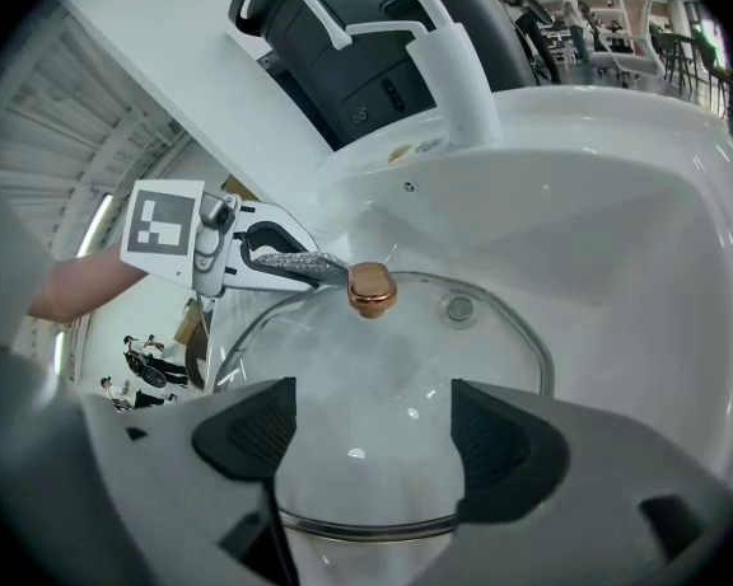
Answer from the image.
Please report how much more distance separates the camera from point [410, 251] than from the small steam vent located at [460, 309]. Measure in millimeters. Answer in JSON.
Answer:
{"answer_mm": 80}
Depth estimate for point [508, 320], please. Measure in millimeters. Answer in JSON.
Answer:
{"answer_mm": 205}
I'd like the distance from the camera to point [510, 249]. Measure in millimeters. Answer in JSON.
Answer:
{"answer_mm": 189}
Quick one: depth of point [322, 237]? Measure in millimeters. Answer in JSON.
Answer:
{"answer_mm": 351}
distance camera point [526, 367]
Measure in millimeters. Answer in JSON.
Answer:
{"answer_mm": 166}
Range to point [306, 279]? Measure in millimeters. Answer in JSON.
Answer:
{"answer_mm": 212}
